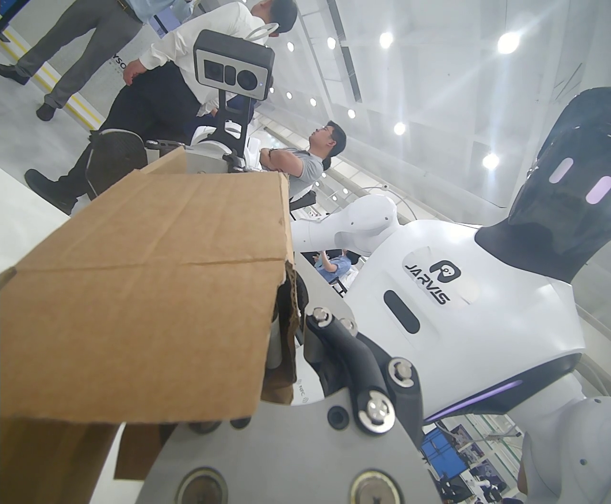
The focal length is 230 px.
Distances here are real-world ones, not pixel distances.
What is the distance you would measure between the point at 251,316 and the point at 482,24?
4.720 metres

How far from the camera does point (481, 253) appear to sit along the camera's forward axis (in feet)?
0.972

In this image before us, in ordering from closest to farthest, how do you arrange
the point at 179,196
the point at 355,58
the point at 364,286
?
the point at 179,196 < the point at 364,286 < the point at 355,58

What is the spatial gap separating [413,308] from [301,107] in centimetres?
748.6

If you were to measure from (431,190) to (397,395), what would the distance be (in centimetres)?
580.6

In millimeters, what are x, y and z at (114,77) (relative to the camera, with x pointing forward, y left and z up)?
(1963, 1654, 1669)

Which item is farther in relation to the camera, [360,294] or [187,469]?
[360,294]

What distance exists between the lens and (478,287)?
267mm

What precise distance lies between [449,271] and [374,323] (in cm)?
12.6

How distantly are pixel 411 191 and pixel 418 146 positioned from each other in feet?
3.472

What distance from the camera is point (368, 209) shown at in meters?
0.488

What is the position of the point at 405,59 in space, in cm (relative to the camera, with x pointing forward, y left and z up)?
(369.6, -194.0, 336.6)

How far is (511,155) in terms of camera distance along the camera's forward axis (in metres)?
3.340

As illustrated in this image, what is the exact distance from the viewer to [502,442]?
432.2 centimetres

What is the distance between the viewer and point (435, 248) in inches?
12.46

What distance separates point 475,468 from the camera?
12.999ft

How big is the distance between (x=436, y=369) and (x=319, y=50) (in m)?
6.457

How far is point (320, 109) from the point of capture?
234.60 inches

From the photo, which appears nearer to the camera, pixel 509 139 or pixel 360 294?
pixel 360 294

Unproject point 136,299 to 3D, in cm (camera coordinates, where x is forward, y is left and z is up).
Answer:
(6.5, 4.5, -1.2)

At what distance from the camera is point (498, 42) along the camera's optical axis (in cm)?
261.7

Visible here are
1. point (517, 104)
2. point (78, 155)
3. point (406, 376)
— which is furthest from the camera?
point (517, 104)
